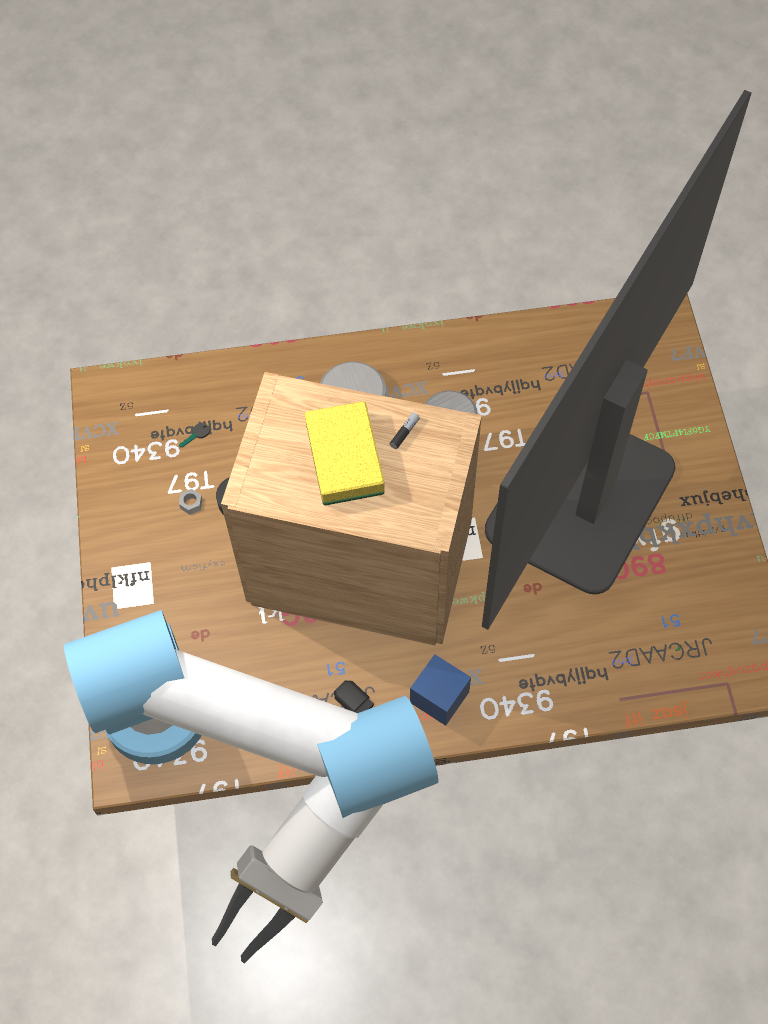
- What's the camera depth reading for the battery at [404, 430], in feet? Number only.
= 4.8
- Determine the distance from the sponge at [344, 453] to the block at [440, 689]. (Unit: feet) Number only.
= 1.0
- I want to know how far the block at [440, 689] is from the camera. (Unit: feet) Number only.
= 5.1
